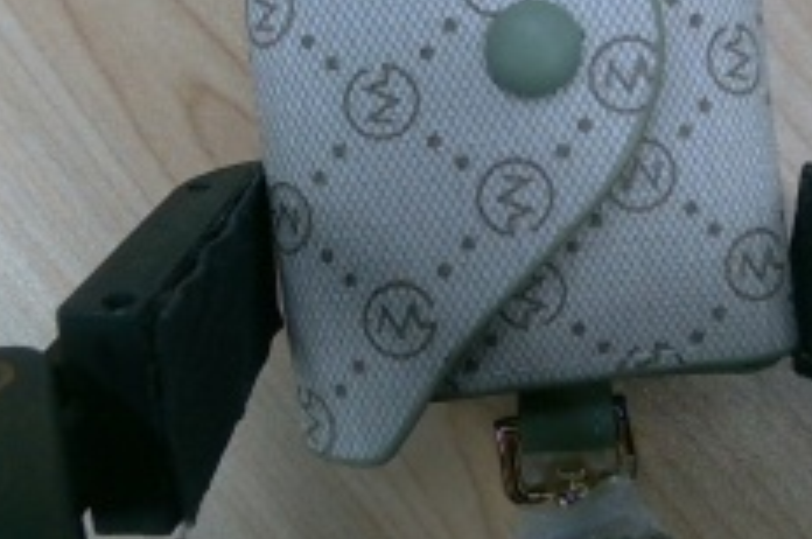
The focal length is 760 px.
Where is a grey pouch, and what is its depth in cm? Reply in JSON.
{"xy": [512, 75], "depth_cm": 8.0}
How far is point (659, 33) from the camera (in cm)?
8.3
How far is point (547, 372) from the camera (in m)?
0.09
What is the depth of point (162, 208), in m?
0.08
